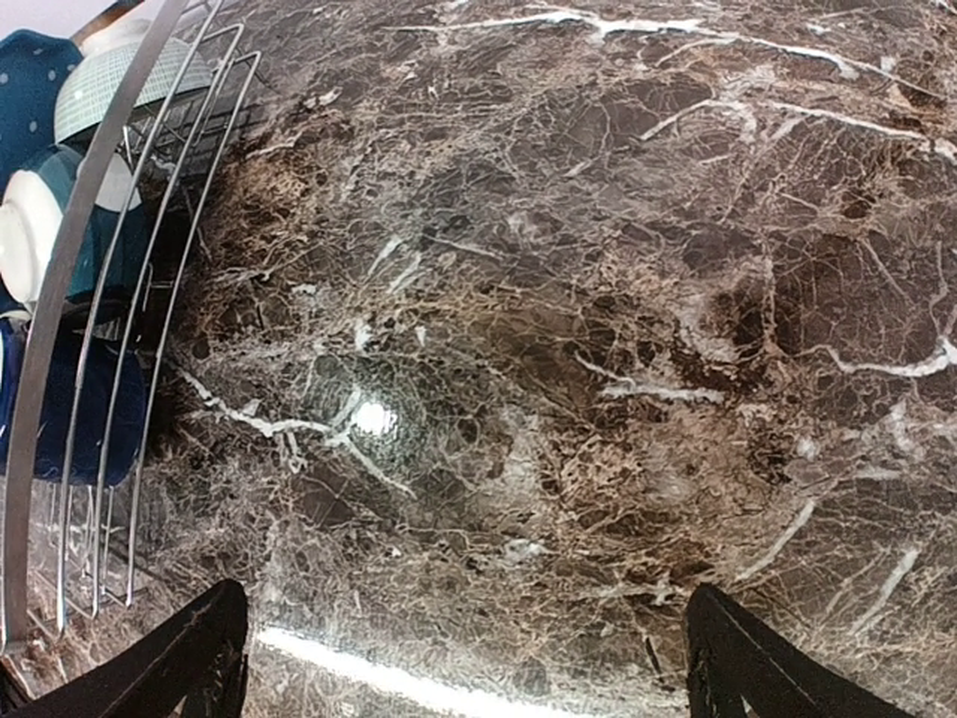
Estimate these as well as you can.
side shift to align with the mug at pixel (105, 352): 202 mm to the left
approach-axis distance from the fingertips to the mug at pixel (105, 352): 154 mm
